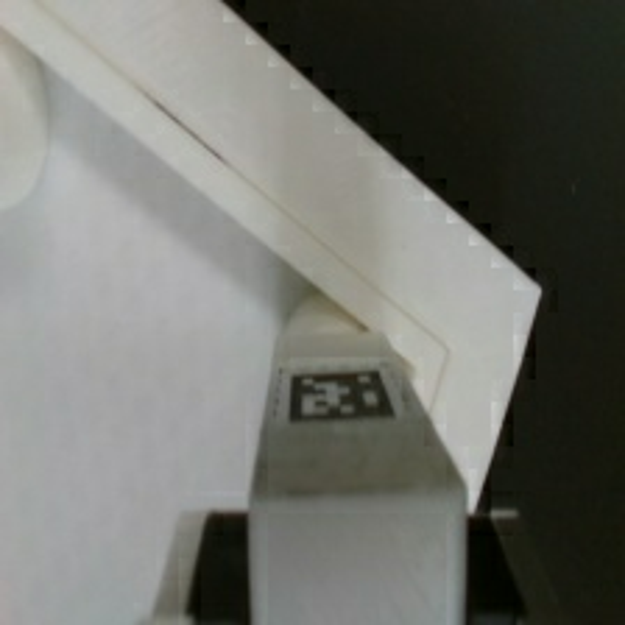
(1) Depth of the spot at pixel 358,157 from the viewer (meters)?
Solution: 0.120
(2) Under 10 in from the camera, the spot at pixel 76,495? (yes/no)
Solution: yes
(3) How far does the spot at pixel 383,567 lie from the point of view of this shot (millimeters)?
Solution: 61
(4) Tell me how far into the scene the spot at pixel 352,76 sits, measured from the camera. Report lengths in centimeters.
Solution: 14.5
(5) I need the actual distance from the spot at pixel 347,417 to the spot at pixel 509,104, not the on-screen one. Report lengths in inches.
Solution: 4.1
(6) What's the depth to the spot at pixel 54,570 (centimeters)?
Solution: 15.7
